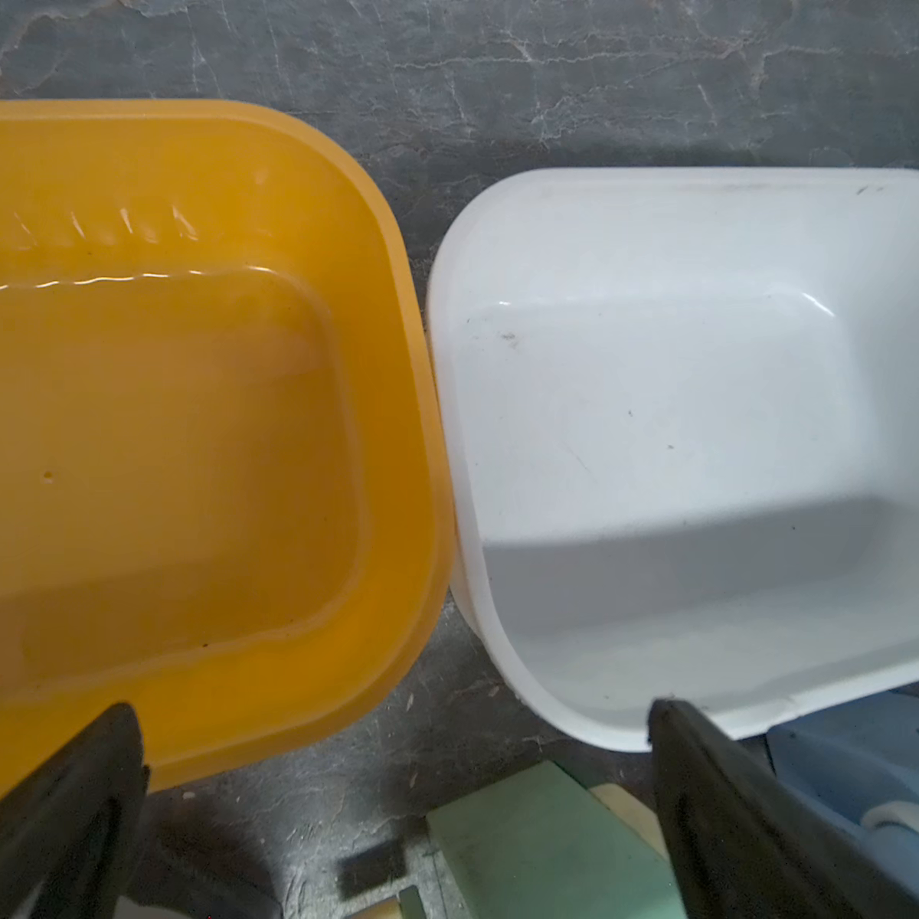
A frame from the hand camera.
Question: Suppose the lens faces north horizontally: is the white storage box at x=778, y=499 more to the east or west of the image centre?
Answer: East.

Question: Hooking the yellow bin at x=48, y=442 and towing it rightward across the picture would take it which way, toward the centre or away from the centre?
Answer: Toward the centre.

